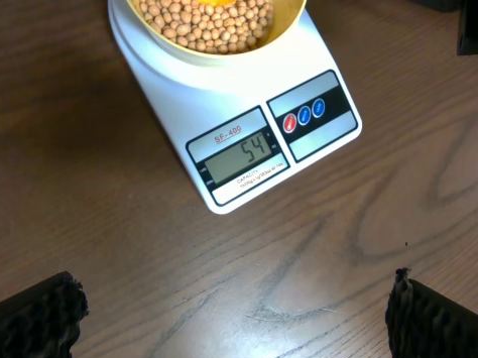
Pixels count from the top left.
Prompt: Between the bowl and the display, which is at greater depth? Return JSON.
Response: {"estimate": "display"}

Prompt: Check the length of the display. Use m. Roughly is fine. Return JSON.
Response: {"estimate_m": 0.05}

Prompt: Ignore everything else; how wide is the display (m)? Roughly is fine. Return JSON.
Response: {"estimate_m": 0.02}

